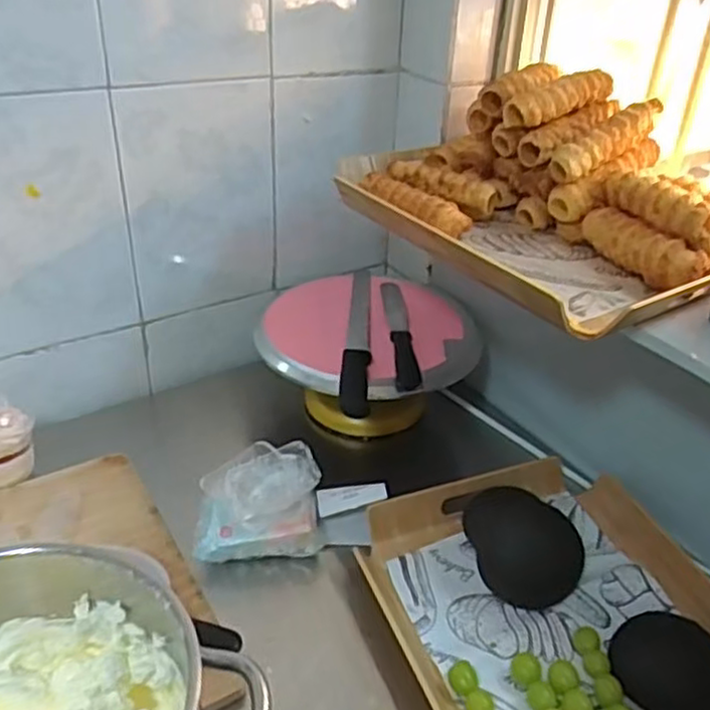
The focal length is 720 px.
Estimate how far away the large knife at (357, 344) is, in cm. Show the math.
Opposite edges: (359, 270), (353, 418)
True span across the view ≈ 18.8 cm
Apparent span = √((359 − 353)² + (418 − 270)²) = 148 px
Distance from the camera = focal length × true span ÷ apparent span = 720 × 18.8 ÷ 148 = 91.5 cm
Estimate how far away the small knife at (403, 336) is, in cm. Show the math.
Opposite edges: (392, 281), (409, 392)
True span across the view ≈ 14.5 cm
Apparent span = √((409 − 392)² + (392 − 281)²) = 112 px
Distance from the camera = focal length × true span ÷ apparent span = 720 × 14.5 ÷ 112 = 93.2 cm
